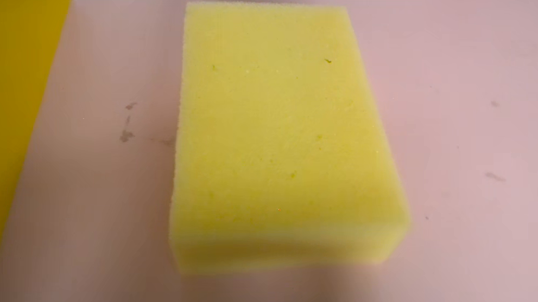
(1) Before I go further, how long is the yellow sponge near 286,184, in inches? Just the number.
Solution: 3.9
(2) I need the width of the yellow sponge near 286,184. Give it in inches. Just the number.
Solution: 2.7
